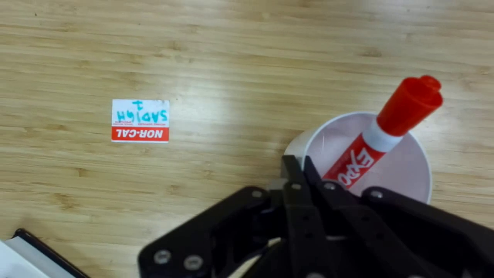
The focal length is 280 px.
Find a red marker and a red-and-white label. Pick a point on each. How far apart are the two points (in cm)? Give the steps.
Red marker: at (356, 160), depth ~ 15.8 cm
Red-and-white label: at (141, 121), depth ~ 25.2 cm
Offset in the image plane ~ 15.8 cm
Depth offset = 25.2 - 15.8 = 9.4 cm
Total distance = sqrt(offset in the image plane**2 + depth offset**2) = sqrt(15.8**2 + 9.4**2) = 18.4 cm
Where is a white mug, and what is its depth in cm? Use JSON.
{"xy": [406, 168], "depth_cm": 18.8}
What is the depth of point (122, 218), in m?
0.251
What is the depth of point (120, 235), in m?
0.251
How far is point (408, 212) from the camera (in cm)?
10.7
